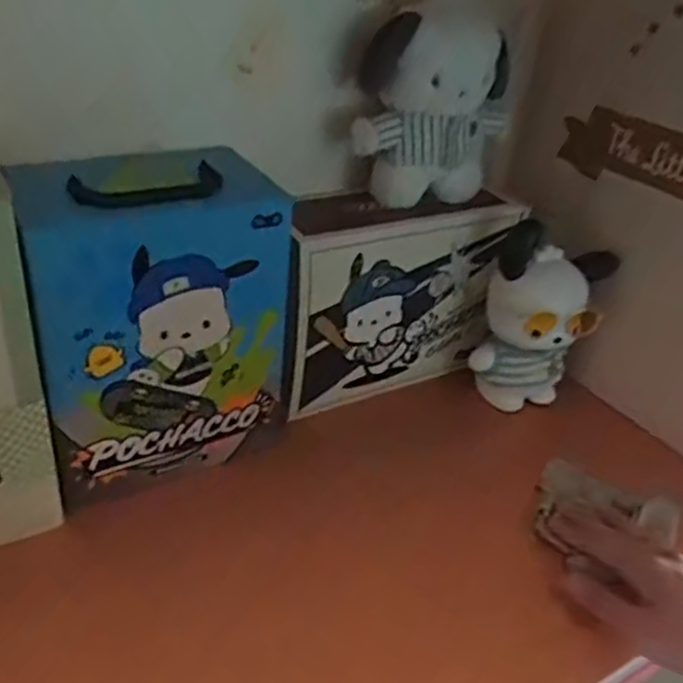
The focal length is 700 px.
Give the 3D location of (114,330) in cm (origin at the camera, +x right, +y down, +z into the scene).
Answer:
(-16.1, -0.8, 49.4)

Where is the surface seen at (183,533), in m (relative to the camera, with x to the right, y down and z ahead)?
(-0.123, 0.150, 0.545)

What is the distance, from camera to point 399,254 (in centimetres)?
63.0

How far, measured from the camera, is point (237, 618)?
53.3cm

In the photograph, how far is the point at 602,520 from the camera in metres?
0.582

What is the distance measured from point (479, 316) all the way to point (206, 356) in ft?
1.029

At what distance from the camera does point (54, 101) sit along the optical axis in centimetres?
81.6

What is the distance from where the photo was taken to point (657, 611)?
0.468 metres

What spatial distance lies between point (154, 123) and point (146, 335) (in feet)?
1.281

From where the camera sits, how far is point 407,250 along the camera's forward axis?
63.4 centimetres

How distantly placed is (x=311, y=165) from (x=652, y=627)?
1.645ft

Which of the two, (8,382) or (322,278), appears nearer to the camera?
(8,382)

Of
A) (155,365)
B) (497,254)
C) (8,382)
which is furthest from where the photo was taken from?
(497,254)

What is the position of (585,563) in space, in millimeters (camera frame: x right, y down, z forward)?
(191, 173, 550)

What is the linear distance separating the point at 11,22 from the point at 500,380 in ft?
2.161

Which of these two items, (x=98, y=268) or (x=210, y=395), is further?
(x=210, y=395)

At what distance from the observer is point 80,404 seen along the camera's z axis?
0.514 metres

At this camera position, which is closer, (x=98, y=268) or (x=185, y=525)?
(x=98, y=268)

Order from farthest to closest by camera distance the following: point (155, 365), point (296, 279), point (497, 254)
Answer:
1. point (497, 254)
2. point (296, 279)
3. point (155, 365)

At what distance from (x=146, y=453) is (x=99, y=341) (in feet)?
0.395

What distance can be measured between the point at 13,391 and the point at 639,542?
1.533ft

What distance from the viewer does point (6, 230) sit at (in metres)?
0.415

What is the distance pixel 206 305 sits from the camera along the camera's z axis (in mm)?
522
